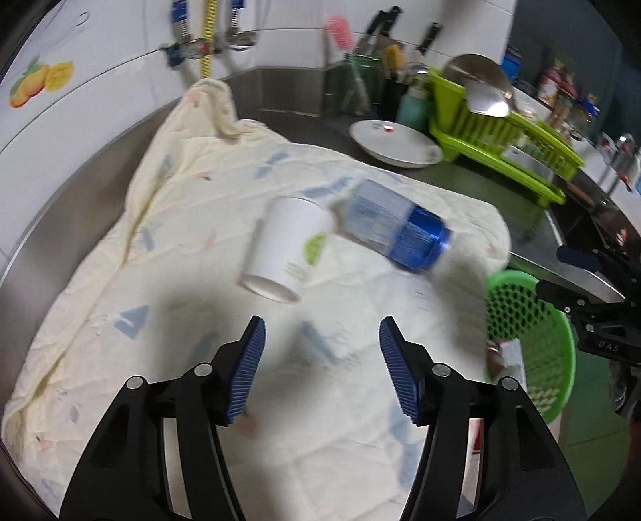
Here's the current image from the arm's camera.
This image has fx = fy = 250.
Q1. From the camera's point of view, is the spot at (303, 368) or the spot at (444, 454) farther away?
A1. spot at (303, 368)

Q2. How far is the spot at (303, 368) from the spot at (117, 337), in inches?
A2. 8.0

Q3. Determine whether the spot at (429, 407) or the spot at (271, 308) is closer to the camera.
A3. spot at (429, 407)

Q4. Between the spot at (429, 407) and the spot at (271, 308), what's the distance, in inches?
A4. 7.3

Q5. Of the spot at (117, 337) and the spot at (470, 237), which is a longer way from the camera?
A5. spot at (470, 237)

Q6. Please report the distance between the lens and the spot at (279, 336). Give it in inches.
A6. 8.4

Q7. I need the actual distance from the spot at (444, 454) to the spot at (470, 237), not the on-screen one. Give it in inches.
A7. 12.8

